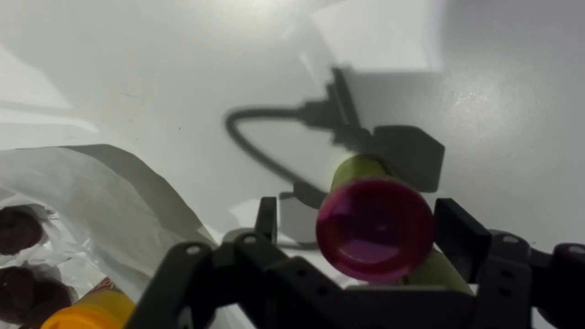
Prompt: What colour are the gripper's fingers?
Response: Black

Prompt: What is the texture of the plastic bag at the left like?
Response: Thin and crinkled

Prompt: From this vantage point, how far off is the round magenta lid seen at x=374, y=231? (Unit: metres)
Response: Around 0.152 meters.

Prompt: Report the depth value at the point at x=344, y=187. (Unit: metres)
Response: It's 0.148 meters away.

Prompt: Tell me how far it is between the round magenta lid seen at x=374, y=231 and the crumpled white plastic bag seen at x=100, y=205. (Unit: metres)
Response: Roughly 0.137 meters in a straight line.

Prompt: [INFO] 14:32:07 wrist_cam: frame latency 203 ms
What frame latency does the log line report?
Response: 203 ms

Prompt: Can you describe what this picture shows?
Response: A black gripper is around a yellowish-green object with a round magenta top, above a pale surface, with a white plastic bag and some dark round items at the lower left.

